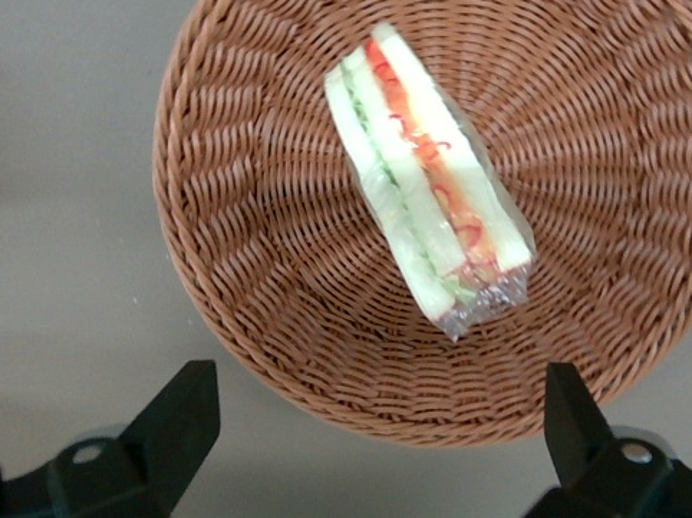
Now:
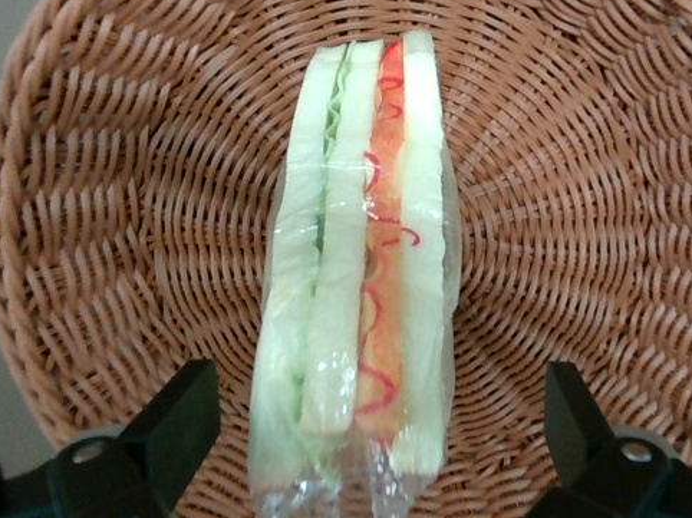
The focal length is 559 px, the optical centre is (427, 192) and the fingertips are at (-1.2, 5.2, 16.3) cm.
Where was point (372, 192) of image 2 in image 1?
[407, 135]
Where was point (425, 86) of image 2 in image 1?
[403, 55]
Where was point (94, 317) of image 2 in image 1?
[290, 329]
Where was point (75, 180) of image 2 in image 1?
[229, 247]
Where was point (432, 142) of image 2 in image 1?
[426, 85]
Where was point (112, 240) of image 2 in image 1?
[271, 275]
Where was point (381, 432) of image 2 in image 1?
[485, 253]
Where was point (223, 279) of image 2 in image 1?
[352, 262]
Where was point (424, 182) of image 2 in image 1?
[434, 111]
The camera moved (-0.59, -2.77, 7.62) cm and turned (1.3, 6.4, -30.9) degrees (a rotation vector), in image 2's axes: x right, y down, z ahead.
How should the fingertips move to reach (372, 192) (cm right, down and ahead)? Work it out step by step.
Same point in image 1: (407, 135)
Lens distortion: small
Corrected for the turn = (407, 135) rotated by (-1.3, -6.4, 30.9) degrees = (376, 128)
Shift in y = 128 - 192 = -64 px
Pixels from centre = 128 - 192 = -64 px
Depth = (focal length · move down - pixels from centre · move ahead) / shift = (559 · (-2.77) - (-64) · 7.62) / (-64) = (-1548.43 - (-487.68)) / (-64) = -1060.75 / (-64) = 16.6 cm
Right of the camera = (x - centre x) · depth / focal length = (372 - 427) · 16.6 / 559 = -1.6 cm
Down from the camera = (y - centre y) · depth / focal length = (192 - 192) · 16.6 / 559 = 0.0 cm
Offset = (right, down, depth) - fingertips = (-1.6, 0.0, 16.6) - (-1.2, 5.2, 16.3) = (-0.4, -5.2, 0.3) cm
Between the fingers? no
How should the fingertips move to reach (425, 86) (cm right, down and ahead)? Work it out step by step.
Same point in image 1: (403, 55)
Lens distortion: small
Corrected for the turn = (403, 55) rotated by (-1.3, -6.4, 30.9) degrees = (414, 58)
Shift in y = 58 - 86 = -28 px
Pixels from centre = 58 - 192 = -134 px
Depth = (focal length · move down - pixels from centre · move ahead) / shift = (559 · (-2.77) - (-134) · 7.62) / (-28) = (-1548.43 - (-1021.08)) / (-28) = -527.35 / (-28) = 18.8 cm
Right of the camera = (x - centre x) · depth / focal length = (425 - 427) · 18.8 / 559 = -0.1 cm
Down from the camera = (y - centre y) · depth / focal length = (86 - 192) · 18.8 / 559 = -3.6 cm
Offset = (right, down, depth) - fingertips = (-0.1, -3.6, 18.8) - (-1.2, 5.2, 16.3) = (1.1, -8.8, 2.5) cm
Between the fingers? no
